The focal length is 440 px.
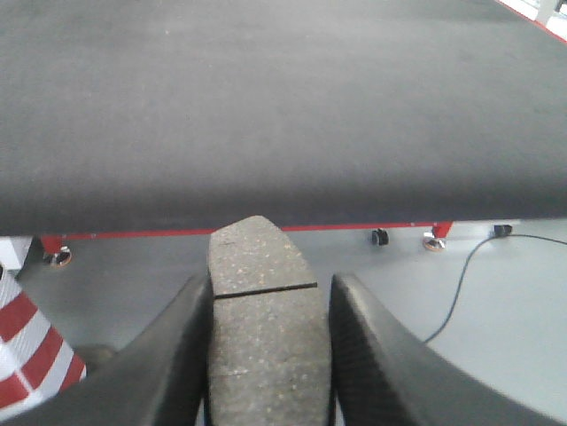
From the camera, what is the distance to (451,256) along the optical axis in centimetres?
164.7

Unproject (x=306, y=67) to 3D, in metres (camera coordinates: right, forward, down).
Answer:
(0.060, 0.756, -0.220)

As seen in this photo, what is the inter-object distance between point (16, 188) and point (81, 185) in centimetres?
7.3

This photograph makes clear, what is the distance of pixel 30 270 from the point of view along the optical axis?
56.56 inches

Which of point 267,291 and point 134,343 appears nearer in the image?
point 134,343

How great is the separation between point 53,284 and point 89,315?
18.5 cm

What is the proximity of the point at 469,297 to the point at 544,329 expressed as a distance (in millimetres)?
244

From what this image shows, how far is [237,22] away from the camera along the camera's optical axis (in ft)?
2.919

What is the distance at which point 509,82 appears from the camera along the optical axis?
78.3 centimetres

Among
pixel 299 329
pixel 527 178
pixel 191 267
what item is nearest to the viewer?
pixel 299 329

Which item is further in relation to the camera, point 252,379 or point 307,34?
point 307,34

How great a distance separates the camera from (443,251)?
65.47 inches

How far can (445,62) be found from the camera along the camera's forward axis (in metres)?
0.827

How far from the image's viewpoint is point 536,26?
41.92 inches

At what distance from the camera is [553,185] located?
0.574 meters

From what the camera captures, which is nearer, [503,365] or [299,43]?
[299,43]

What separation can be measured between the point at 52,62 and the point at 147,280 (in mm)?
895

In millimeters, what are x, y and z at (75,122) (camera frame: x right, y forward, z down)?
(-268, 597, -98)

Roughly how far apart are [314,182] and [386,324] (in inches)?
17.73

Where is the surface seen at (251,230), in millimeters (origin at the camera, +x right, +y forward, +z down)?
(-7, 150, 12)

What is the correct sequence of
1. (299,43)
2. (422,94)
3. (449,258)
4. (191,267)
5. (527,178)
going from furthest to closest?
(449,258)
(191,267)
(299,43)
(422,94)
(527,178)

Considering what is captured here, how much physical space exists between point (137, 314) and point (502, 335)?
3.792 ft

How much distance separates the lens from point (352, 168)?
55.8 cm
